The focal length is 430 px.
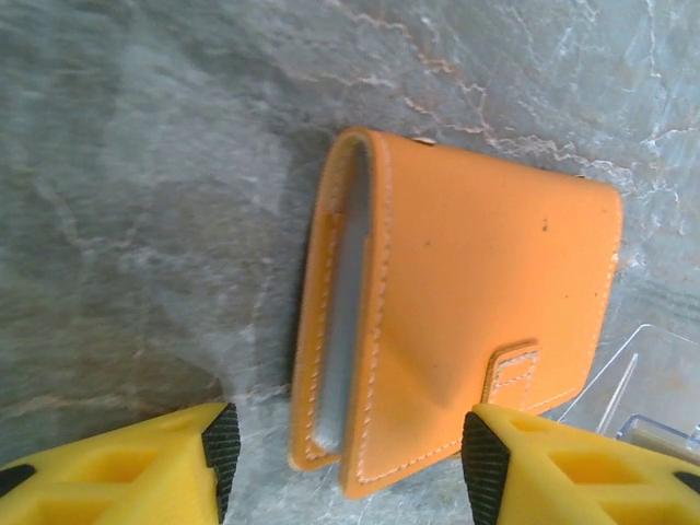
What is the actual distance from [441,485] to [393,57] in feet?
0.511

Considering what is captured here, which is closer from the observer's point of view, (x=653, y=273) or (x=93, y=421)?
(x=93, y=421)

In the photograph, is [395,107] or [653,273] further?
[653,273]

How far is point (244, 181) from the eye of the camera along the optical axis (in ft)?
0.257

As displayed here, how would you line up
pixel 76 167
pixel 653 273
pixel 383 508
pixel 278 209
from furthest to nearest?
pixel 653 273 → pixel 383 508 → pixel 278 209 → pixel 76 167

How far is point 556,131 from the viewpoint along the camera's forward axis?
0.421 ft

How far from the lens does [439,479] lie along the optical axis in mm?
166

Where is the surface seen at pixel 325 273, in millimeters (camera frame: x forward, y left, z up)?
(90, 4, -2)

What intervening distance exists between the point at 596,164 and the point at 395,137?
10.4cm

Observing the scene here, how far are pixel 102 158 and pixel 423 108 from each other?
0.065 metres

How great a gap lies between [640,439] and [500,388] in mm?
149

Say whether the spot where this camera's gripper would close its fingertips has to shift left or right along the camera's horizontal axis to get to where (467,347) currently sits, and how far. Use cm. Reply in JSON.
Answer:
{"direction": "right", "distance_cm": 2.7}

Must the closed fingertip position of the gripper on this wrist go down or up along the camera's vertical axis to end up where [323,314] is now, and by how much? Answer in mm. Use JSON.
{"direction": "up", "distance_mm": 24}

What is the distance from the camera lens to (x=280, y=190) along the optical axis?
83mm

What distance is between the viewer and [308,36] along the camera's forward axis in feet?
0.247

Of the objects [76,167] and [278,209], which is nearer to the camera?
[76,167]

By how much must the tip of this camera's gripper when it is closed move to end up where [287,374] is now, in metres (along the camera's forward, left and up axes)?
(0.007, 0.015, 0.009)

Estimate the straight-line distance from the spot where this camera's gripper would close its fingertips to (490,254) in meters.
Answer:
0.049

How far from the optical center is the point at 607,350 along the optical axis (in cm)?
22.5

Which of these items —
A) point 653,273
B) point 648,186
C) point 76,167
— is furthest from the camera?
point 653,273

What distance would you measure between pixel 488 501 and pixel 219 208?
7.3cm

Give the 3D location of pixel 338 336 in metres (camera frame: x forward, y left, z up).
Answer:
(0.091, 0.001, -0.015)

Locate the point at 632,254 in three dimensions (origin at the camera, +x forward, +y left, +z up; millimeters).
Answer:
(198, -134, 4)

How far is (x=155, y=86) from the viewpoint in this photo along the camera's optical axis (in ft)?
0.213

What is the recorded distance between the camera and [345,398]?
0.089 metres

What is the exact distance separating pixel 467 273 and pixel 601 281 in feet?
0.227

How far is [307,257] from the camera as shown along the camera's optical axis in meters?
0.093
